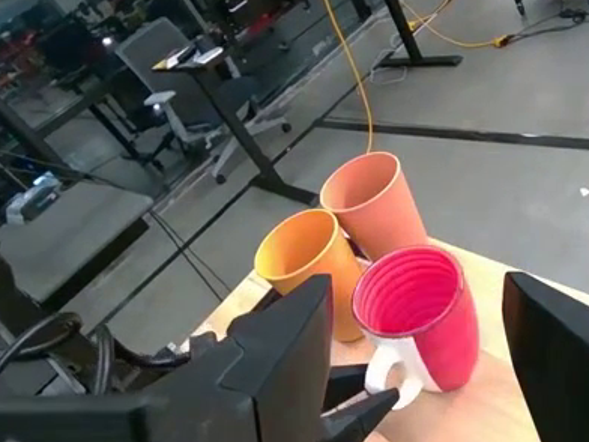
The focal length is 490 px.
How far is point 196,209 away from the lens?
347.2 cm

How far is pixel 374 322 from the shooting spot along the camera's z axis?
34.2cm

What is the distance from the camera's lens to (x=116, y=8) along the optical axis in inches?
142.97

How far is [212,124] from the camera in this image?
3.379 metres

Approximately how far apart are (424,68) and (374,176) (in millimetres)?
3133

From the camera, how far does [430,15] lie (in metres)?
3.977

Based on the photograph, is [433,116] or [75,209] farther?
[433,116]

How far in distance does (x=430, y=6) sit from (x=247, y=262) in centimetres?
294.7

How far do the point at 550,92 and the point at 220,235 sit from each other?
202.8 cm

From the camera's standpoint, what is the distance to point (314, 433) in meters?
0.090

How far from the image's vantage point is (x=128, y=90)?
378.9 centimetres

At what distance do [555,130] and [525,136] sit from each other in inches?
5.51

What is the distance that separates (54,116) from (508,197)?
307.7 centimetres

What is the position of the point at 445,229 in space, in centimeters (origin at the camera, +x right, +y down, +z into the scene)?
(65.9, 3.7, 205.1)

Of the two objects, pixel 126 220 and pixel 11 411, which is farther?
pixel 126 220

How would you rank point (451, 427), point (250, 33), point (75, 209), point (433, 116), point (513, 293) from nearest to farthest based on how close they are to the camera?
1. point (513, 293)
2. point (451, 427)
3. point (75, 209)
4. point (250, 33)
5. point (433, 116)

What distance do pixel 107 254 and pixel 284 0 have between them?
178.5cm

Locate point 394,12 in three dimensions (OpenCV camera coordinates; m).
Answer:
(0.710, -1.482, 3.359)

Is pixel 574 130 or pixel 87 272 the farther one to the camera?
pixel 574 130

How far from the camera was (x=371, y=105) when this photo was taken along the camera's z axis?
131.42 inches

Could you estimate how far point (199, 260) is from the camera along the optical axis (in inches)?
114.75

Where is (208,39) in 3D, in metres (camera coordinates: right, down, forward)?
(-0.407, -0.878, 2.435)

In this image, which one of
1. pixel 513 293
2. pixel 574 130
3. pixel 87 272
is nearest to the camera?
pixel 513 293
